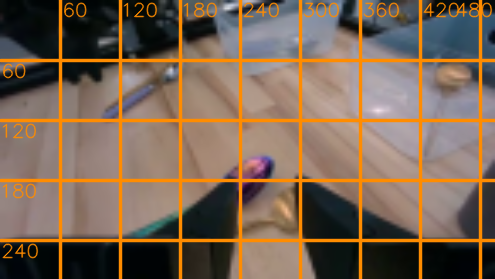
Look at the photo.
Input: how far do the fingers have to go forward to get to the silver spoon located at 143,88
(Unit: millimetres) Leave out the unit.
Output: 321
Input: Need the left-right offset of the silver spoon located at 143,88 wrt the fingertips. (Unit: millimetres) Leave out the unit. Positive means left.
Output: 180
